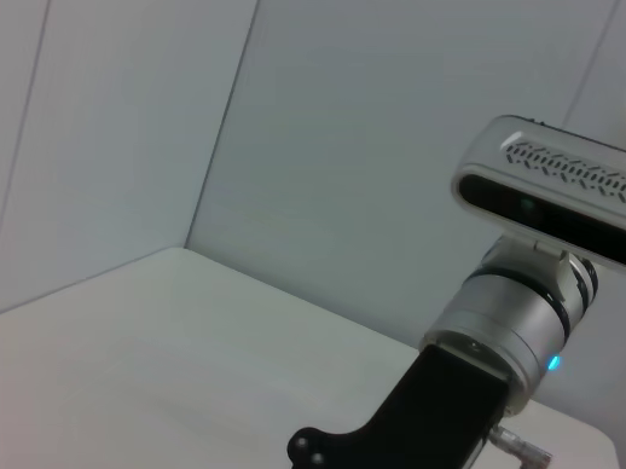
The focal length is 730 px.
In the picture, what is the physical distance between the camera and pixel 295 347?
0.81 meters

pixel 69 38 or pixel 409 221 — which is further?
pixel 409 221

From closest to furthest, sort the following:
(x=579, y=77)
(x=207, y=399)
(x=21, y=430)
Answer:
(x=21, y=430) → (x=207, y=399) → (x=579, y=77)

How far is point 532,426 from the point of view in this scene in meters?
0.83

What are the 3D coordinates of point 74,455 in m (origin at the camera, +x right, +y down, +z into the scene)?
(-0.167, 0.155, 0.511)

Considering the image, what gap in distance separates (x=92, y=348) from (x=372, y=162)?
40.8 cm

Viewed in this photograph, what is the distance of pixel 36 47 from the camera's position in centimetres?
54.8

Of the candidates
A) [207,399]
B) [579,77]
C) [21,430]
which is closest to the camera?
[21,430]

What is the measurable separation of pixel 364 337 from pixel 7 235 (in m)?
0.45

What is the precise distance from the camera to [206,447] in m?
0.57

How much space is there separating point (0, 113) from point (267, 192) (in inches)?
17.15

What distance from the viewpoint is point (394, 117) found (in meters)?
0.88

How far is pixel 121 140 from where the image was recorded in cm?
71.5

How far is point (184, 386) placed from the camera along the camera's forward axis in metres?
0.65

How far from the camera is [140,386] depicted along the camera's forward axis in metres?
0.62

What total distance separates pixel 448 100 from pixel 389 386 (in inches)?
13.02

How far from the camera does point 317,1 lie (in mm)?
875

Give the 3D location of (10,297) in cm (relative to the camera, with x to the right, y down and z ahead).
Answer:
(-27.1, 5.7, 65.1)

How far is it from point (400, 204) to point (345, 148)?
0.10 m

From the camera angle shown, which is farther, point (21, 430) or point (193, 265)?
point (193, 265)

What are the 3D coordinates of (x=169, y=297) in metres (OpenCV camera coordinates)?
(-0.160, 0.071, 0.813)

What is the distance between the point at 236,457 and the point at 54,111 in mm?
315

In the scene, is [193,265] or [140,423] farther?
[193,265]
